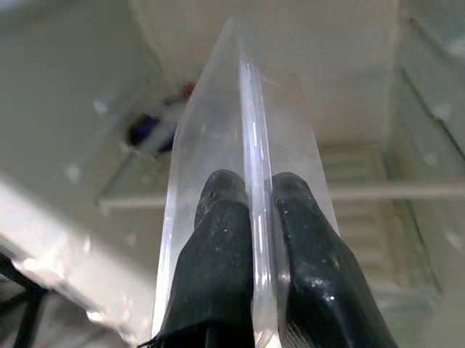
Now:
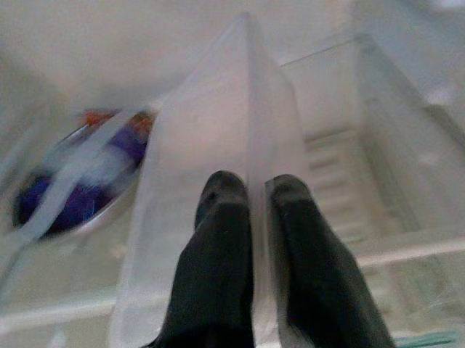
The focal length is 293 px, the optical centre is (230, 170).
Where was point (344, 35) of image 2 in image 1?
[385, 73]
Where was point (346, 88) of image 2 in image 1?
[379, 112]
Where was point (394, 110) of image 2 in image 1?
[409, 128]
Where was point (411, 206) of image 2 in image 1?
[410, 201]
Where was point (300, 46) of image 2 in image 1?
[353, 75]
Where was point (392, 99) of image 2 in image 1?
[410, 120]
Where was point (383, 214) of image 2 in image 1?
[389, 204]
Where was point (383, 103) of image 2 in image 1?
[403, 124]
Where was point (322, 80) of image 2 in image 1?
[363, 101]
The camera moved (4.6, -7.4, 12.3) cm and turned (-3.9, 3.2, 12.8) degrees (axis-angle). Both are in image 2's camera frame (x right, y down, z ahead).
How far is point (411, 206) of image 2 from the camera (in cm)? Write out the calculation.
Same point in image 1: (410, 201)
Lens distortion: small
With the camera's turn undone = (410, 201) rotated by (3.9, -3.2, -12.8) degrees = (388, 143)
Shift in y = 143 − 206 = -63 px
Pixels from centre = 143 − 170 = -27 px
Depth = (focal length × move down − pixels from centre × move ahead) / shift = (293 × (-7.4) − (-27) × 12.3) / (-63) = (-2168.2 − (-332.1)) / (-63) = -1836.1 / (-63) = 29.1 cm
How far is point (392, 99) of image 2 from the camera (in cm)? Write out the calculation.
Same point in image 1: (410, 120)
Lens distortion: small
With the camera's turn undone = (410, 120) rotated by (3.9, -3.2, -12.8) degrees = (374, 65)
Shift in y = 65 − 99 = -34 px
Pixels from centre = 65 − 170 = -105 px
Depth = (focal length × move down − pixels from centre × move ahead) / shift = (293 × (-7.4) − (-105) × 12.3) / (-34) = (-2168.2 − (-1291.5)) / (-34) = -876.7 / (-34) = 25.8 cm
